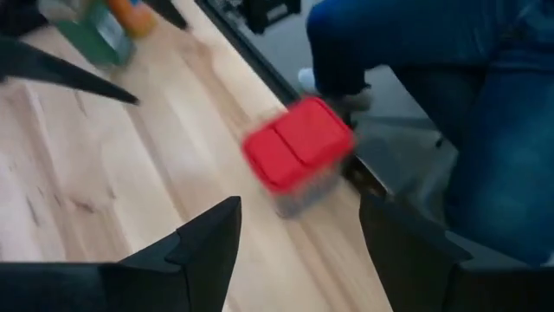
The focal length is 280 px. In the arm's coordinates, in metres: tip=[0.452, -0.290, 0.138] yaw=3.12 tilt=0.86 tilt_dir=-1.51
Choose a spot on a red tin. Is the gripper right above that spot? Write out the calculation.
Red tin: at (296, 153)
Going straight down, the gripper lands at: (308, 261)
Error right in the image ≈ -0.004 m
Error up in the image ≈ 0.051 m
Image right, in the arm's axes = (cos(yaw), sin(yaw)) = (cos(3.12), sin(3.12)) = (-1.000, 0.022)
Image up, in the arm's axes = (-sin(yaw), cos(yaw)) = (-0.022, -1.000)
Move = error right * image right + error up * image up = -0.004 * (-1.000, 0.022) + 0.051 * (-0.022, -1.000) = (0.003, -0.051) m
Target = tip + move = (0.452, -0.290) + (0.003, -0.051) = (0.455, -0.341) m
Distance to move = sqrt(0.003^2 + (-0.051)^2) = 0.051 m
Lined up (within 0.02 m)? 0.051 >= 0.02, so no
